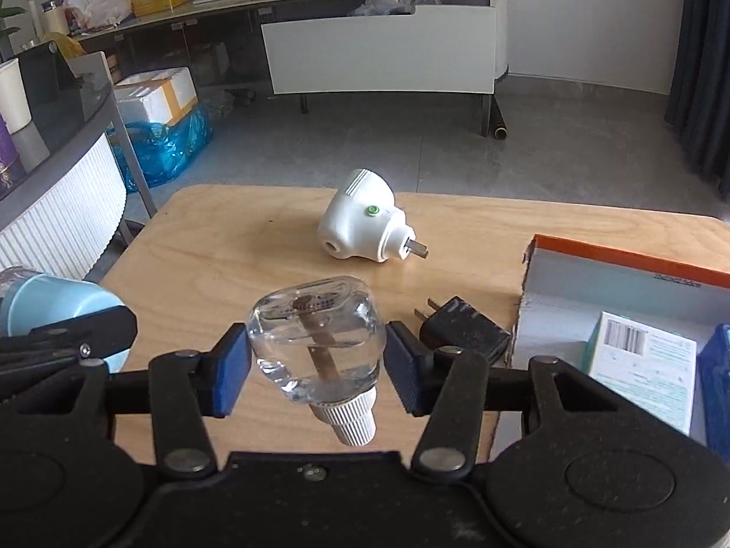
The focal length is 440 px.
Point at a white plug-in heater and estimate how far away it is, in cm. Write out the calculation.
Location: (361, 225)
Endpoints: (326, 251), (399, 208)
Apparent span = √((399 - 326)² + (251 - 208)²) = 85 px
True span ≈ 6.0 cm
Depth = focal length · true span / apparent span = 440 · 6.0 / 85 = 31.1 cm
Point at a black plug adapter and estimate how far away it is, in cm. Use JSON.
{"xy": [463, 324], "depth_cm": 23.7}
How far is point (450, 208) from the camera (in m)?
0.352
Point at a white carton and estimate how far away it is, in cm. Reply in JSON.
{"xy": [642, 365], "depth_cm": 17.4}
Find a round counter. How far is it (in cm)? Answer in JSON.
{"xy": [18, 193], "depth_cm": 40.2}
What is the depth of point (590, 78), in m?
1.260
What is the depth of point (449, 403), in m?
0.072
